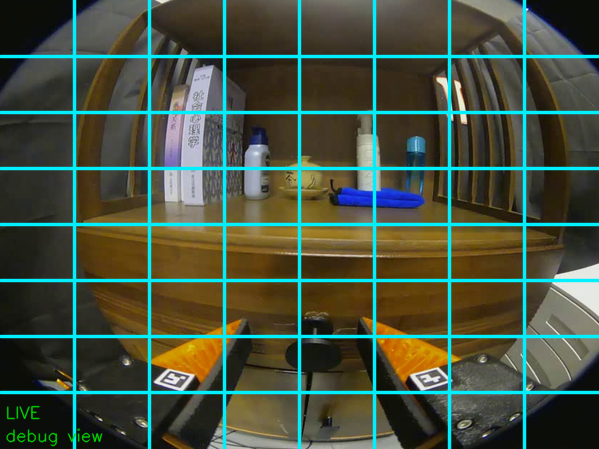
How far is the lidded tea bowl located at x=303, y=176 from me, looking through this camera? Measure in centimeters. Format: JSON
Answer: {"answer_cm": 37.0}
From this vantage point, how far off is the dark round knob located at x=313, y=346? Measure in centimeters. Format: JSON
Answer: {"answer_cm": 13.2}
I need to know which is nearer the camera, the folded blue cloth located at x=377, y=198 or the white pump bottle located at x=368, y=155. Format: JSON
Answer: {"answer": "folded blue cloth"}
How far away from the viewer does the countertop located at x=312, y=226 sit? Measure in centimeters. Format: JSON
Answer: {"answer_cm": 20.2}
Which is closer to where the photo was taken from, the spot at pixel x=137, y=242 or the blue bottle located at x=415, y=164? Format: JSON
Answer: {"answer": "spot at pixel x=137, y=242"}
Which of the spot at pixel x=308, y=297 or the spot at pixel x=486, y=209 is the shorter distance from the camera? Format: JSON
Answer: {"answer": "spot at pixel x=308, y=297"}
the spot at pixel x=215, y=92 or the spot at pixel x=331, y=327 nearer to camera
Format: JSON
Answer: {"answer": "spot at pixel x=331, y=327"}
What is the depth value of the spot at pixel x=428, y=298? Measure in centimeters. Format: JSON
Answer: {"answer_cm": 15.8}
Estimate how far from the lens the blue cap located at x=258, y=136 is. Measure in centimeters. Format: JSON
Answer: {"answer_cm": 35.6}
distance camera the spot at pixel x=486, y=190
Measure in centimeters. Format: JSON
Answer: {"answer_cm": 28.1}
